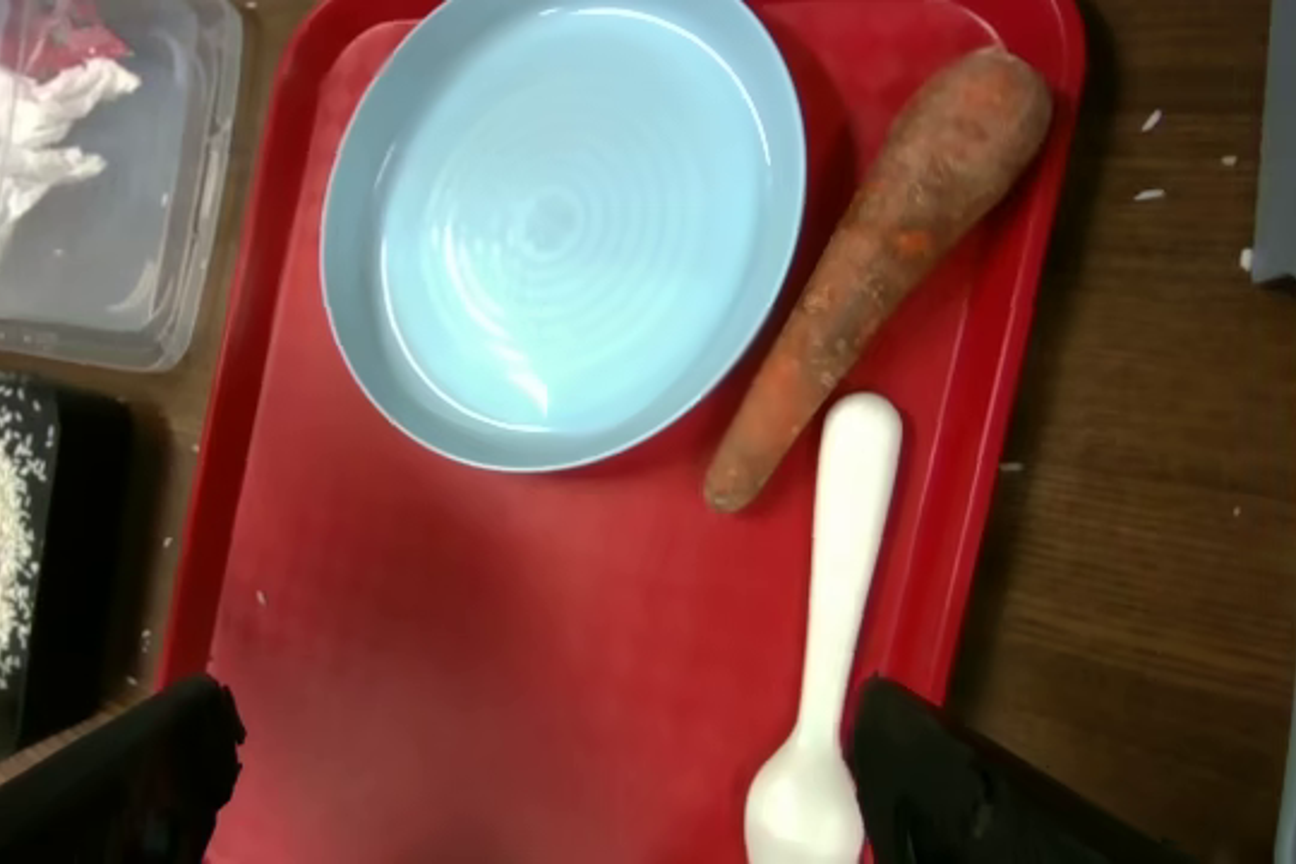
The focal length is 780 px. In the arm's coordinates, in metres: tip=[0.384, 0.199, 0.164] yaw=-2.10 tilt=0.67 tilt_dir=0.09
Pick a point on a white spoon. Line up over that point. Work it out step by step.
White spoon: pixel (831, 627)
Spot straight below the gripper: (762, 588)
Gap right in the picture ≈ 0.021 m
Gap up in the picture ≈ -0.010 m
Picture right, in the arm's axes = (cos(yaw), sin(yaw)) = (cos(-2.10), sin(-2.10)) = (-0.505, -0.863)
Picture up, in the arm's axes = (-sin(yaw), cos(yaw)) = (0.863, -0.505)
Move = gap right · picture right + gap up · picture up = 0.021 · (-0.505, -0.863) + (-0.010) · (0.863, -0.505) = (-0.019, -0.013) m
Goal = tip + move = (0.384, 0.199) + (-0.019, -0.013) = (0.365, 0.186) m
Length of the move = √((-0.019)² + (-0.013)²) = 0.023 m
Lined up to begin with (within 0.02 m)? 0.023 ≥ 0.02, so no
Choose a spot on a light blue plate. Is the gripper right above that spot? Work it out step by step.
Light blue plate: pixel (565, 229)
Spot straight below the gripper: (762, 588)
Gap right in the picture ≈ -0.067 m
Gap up in the picture ≈ 0.126 m
Picture right, in the arm's axes = (cos(yaw), sin(yaw)) = (cos(-2.10), sin(-2.10)) = (-0.505, -0.863)
Picture up, in the arm's axes = (-sin(yaw), cos(yaw)) = (0.863, -0.505)
Move = gap right · picture right + gap up · picture up = -0.067 · (-0.505, -0.863) + 0.126 · (0.863, -0.505) = (0.143, -0.006) m
Goal = tip + move = (0.384, 0.199) + (0.143, -0.006) = (0.527, 0.193) m
Length of the move = √(0.143² + (-0.006)²) = 0.143 m
Lined up (within 0.02 m)? 0.143 ≥ 0.02, so no
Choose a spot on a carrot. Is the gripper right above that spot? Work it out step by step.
Carrot: pixel (884, 265)
Spot straight below the gripper: (762, 588)
Gap right in the picture ≈ 0.039 m
Gap up in the picture ≈ 0.091 m
Picture right, in the arm's axes = (cos(yaw), sin(yaw)) = (cos(-2.10), sin(-2.10)) = (-0.505, -0.863)
Picture up, in the arm's axes = (-sin(yaw), cos(yaw)) = (0.863, -0.505)
Move = gap right · picture right + gap up · picture up = 0.039 · (-0.505, -0.863) + 0.091 · (0.863, -0.505) = (0.059, -0.080) m
Goal = tip + move = (0.384, 0.199) + (0.059, -0.080) = (0.443, 0.119) m
Length of the move = √(0.059² + (-0.080)²) = 0.099 m
Lined up (within 0.02 m)? 0.099 ≥ 0.02, so no
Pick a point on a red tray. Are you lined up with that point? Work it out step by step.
Red tray: pixel (380, 649)
Spot straight below the gripper: (762, 588)
Gap right in the picture ≈ -0.152 m
Gap up in the picture ≈ -0.032 m
Picture right, in the arm's axes = (cos(yaw), sin(yaw)) = (cos(-2.10), sin(-2.10)) = (-0.505, -0.863)
Picture up, in the arm's axes = (-sin(yaw), cos(yaw)) = (0.863, -0.505)
Move = gap right · picture right + gap up · picture up = -0.152 · (-0.505, -0.863) + (-0.032) · (0.863, -0.505) = (0.049, 0.147) m
Goal = tip + move = (0.384, 0.199) + (0.049, 0.147) = (0.433, 0.346) m
Length of the move = √(0.049² + 0.147²) = 0.155 m
Lined up (within 0.02 m)? 0.155 ≥ 0.02, so no
